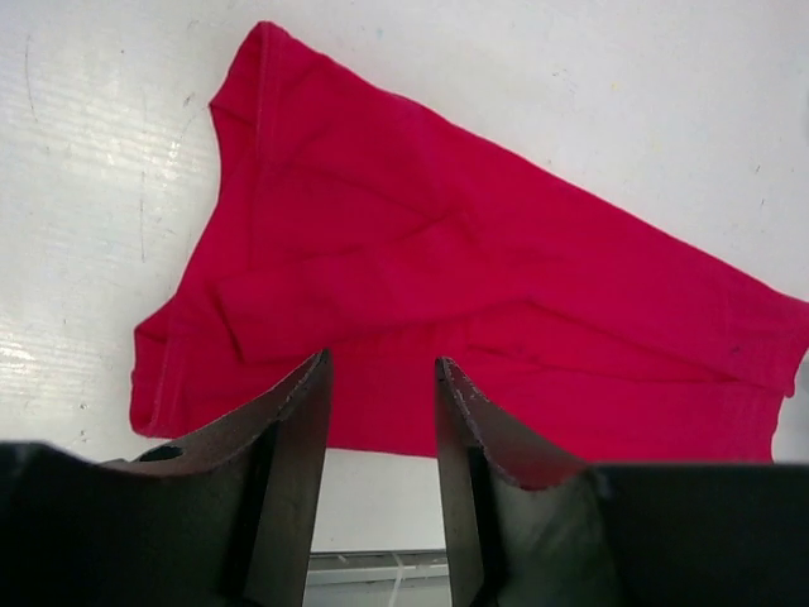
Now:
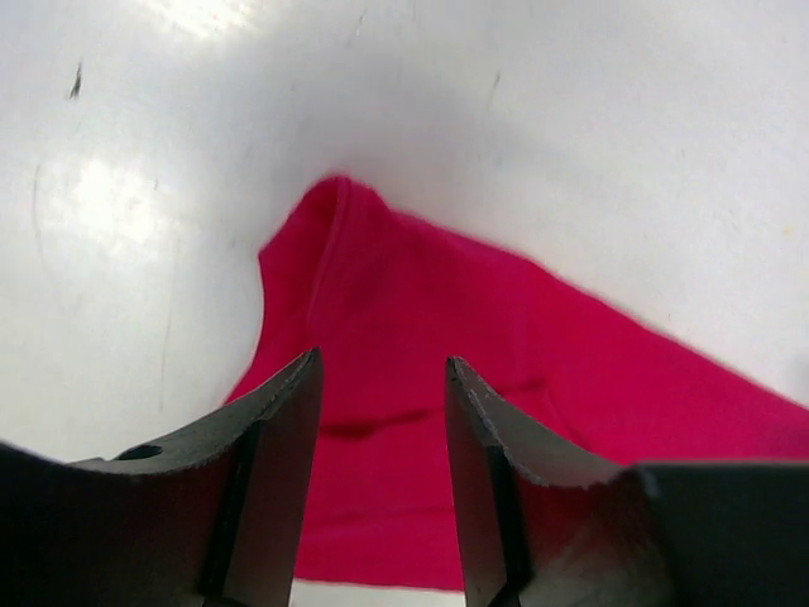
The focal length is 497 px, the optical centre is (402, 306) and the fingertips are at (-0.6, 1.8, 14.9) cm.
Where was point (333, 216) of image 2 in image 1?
[261, 56]
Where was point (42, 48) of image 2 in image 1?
out of view
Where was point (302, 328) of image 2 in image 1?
[254, 171]
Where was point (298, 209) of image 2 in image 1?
[237, 58]
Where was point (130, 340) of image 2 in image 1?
[111, 189]
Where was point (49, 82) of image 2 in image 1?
out of view
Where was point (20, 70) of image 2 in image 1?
out of view
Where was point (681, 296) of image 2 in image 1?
[553, 142]
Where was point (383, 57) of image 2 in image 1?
out of view
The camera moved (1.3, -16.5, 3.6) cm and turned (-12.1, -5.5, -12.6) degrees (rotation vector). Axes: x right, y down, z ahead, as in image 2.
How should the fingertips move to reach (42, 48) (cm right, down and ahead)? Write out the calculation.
In image 1: out of view, so can't triangulate
Depth by eye ≈ 17.1 cm
Right of the camera ≈ -12.6 cm
Down from the camera ≈ -9.0 cm
From the fingertips = (right, down, depth) - fingertips = (-12.6, -9.0, 17.1) - (-0.6, 1.8, 14.9) = (-12.0, -10.8, 2.2) cm
If I closed now, would that point be between the fingertips? no
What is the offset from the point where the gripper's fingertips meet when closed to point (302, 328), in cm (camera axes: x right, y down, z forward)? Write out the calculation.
In image 1: (254, 171)
Lens distortion: small
Without the rotation = (254, 171) rotated by (12.1, 5.5, 12.6) degrees = (340, 28)
Disparity in y = 28 - 328 = -300 px
Pixels from centre = 28 - 306 = -278 px
Depth = (focal length * move down - pixels from centre * move ahead) / disparity = (497 * (-16.5) - (-278) * 3.6) / (-300) = (-8200.5 - (-1000.8)) / (-300) = -7199.7 / (-300) = 24.0 cm
Right of the camera = (x - centre x) * depth / focal length = (302 - 402) * 24.0 / 497 = -4.8 cm
Down from the camera = (y - centre y) * depth / focal length = (328 - 306) * 24.0 / 497 = 1.1 cm
From the fingertips = (right, down, depth) - fingertips = (-4.8, 1.1, 24.0) - (-0.6, 1.8, 14.9) = (-4.2, -0.7, 9.1) cm
If I closed now, would that point be between the fingertips? no
